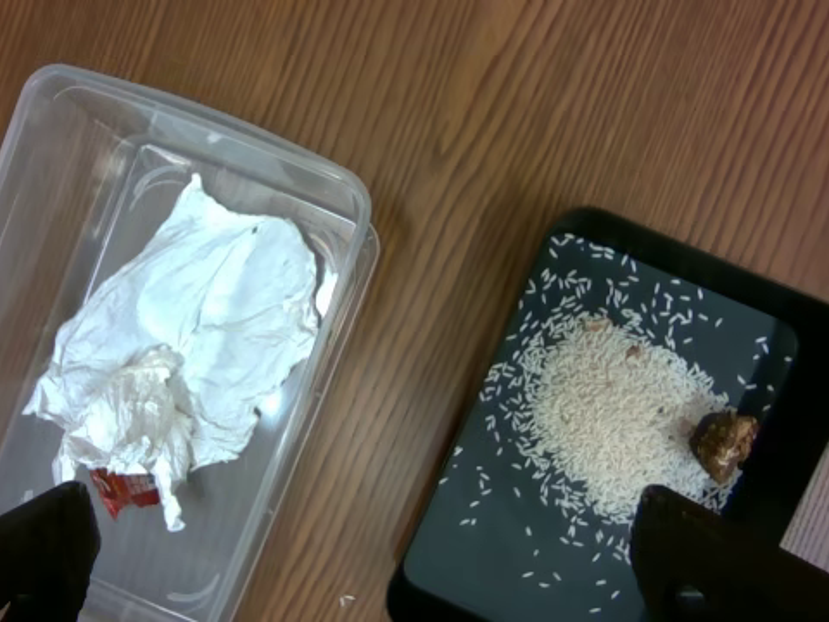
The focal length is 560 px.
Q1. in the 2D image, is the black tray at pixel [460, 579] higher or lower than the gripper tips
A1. lower

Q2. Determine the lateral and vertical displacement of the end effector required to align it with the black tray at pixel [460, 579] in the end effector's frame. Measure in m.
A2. right 0.063 metres, then down 0.240 metres

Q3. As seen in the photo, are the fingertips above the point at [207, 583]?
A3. yes

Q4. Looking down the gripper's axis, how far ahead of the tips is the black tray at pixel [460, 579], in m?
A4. around 0.186 metres

